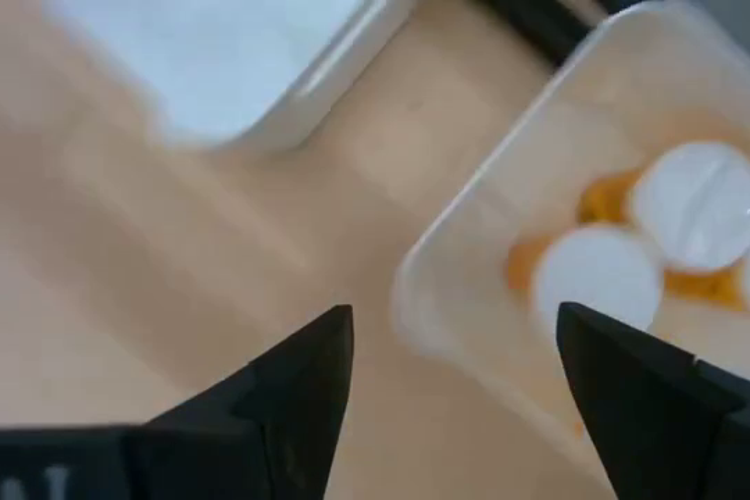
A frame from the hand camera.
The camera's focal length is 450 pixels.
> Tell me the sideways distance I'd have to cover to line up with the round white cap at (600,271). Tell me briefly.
Roughly 5.3 cm right for the round white cap at (600,271).
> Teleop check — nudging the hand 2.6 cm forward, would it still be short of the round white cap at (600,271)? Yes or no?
yes
